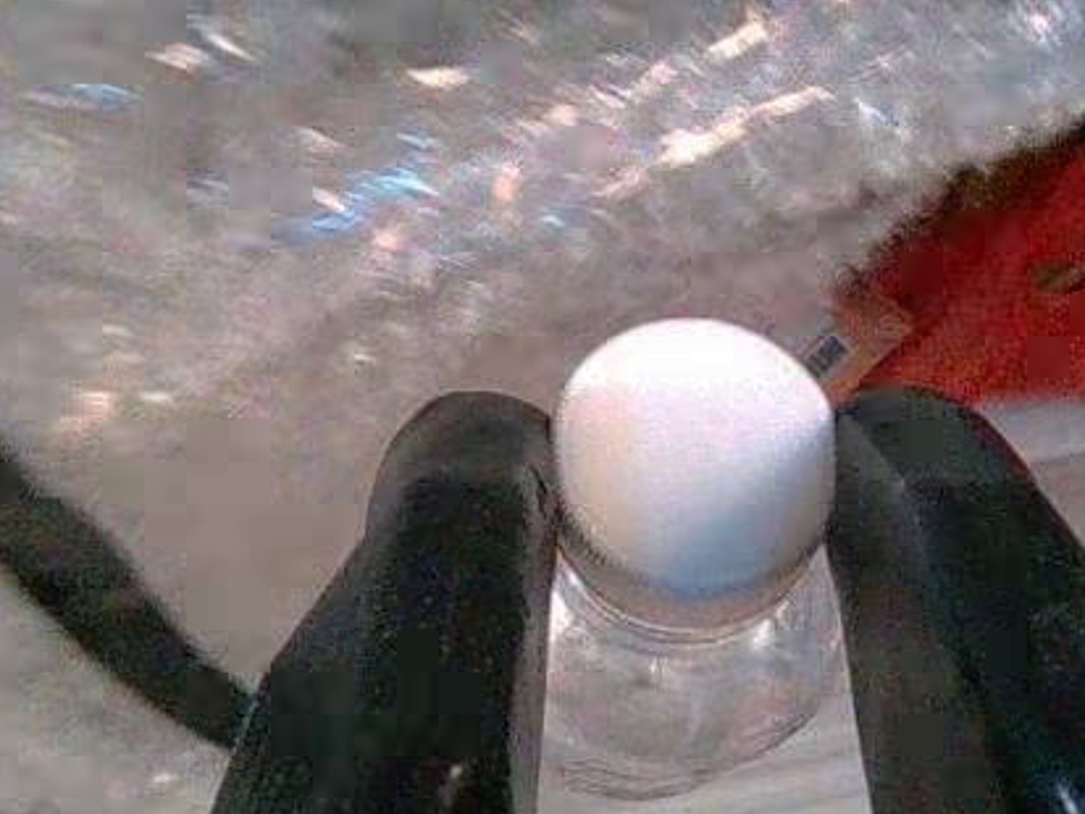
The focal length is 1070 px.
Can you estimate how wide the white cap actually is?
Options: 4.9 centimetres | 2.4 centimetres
2.4 centimetres

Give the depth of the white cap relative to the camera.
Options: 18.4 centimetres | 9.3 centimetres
9.3 centimetres

